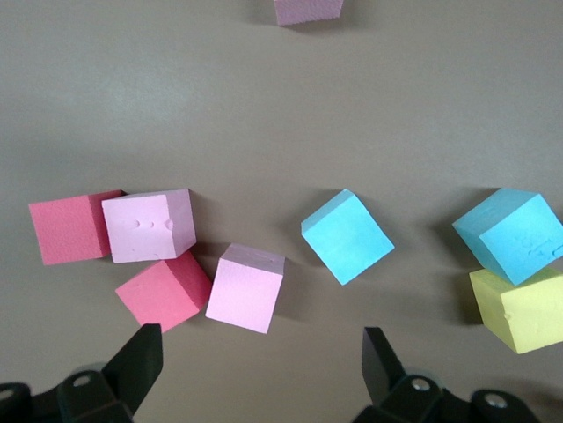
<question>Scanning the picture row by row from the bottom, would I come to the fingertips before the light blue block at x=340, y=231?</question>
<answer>Yes.</answer>
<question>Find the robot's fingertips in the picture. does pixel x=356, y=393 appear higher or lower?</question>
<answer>Lower.</answer>
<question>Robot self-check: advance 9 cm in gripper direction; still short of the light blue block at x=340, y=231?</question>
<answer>Yes.</answer>
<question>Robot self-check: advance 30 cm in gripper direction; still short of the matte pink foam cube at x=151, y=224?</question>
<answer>No.</answer>
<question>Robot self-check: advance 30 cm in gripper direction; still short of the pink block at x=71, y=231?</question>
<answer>No.</answer>
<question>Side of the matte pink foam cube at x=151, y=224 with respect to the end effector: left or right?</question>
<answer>Left.</answer>
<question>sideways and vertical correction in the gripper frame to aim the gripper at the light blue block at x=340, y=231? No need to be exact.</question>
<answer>Right: 6 cm / up: 4 cm.</answer>
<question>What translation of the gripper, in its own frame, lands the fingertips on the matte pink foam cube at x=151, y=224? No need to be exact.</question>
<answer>Left: 11 cm / up: 4 cm / forward: 15 cm.</answer>
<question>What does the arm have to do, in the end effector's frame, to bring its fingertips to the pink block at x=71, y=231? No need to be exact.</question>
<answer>Left: 19 cm / up: 3 cm / forward: 15 cm.</answer>
